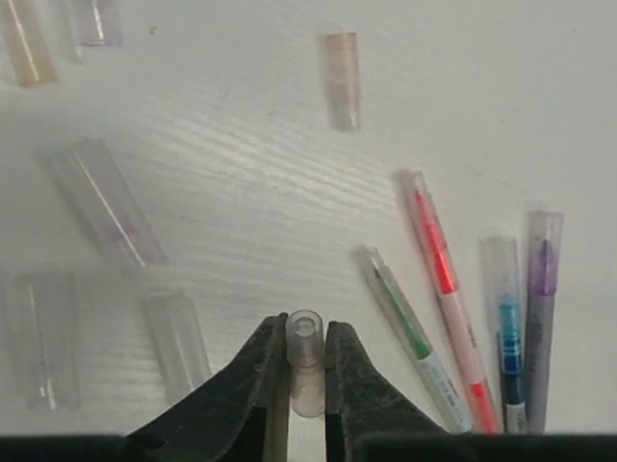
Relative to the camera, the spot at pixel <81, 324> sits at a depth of 178 mm.
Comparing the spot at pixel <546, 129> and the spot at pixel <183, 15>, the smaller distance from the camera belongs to the spot at pixel <183, 15>.
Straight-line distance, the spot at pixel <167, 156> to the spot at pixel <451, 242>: 123 mm.
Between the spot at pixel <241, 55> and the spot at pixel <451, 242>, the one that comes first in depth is the spot at pixel <241, 55>.
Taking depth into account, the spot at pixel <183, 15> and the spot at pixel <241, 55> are 21 mm apart.
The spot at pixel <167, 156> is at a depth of 184 mm.
